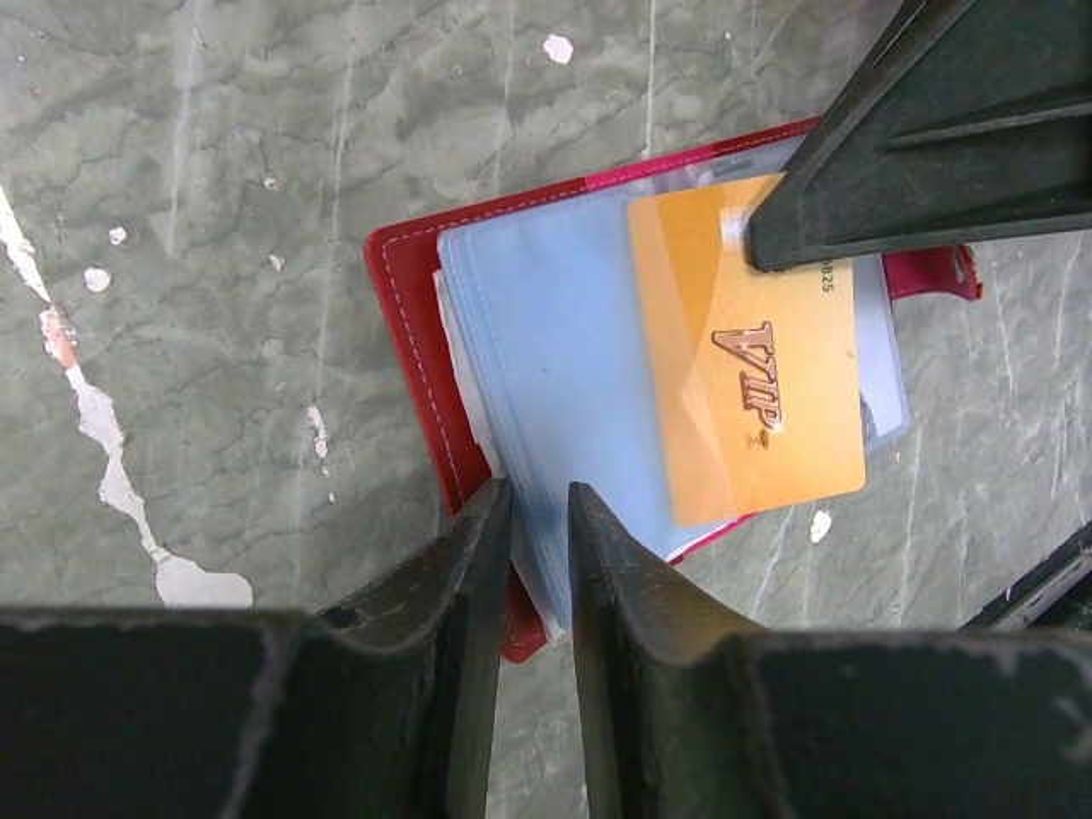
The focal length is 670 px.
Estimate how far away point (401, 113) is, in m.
0.142
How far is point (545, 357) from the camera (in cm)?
15.0
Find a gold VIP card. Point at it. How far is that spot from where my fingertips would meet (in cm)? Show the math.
Where the fingertips would meet: pixel (549, 498), depth: about 14.9 cm
Gold VIP card: pixel (753, 350), depth: about 16.9 cm
Ahead = object depth - fingertip depth = 16.9 - 14.9 = 2.0 cm
Right of the fingertips: about 5.2 cm
Down from the fingertips: about -3.5 cm
Straight-line distance = sqrt(ahead^2 + right^2 + down^2) = sqrt(2.0^2 + 5.2^2 + (-3.5)^2) = 6.6 cm
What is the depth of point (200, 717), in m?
0.031
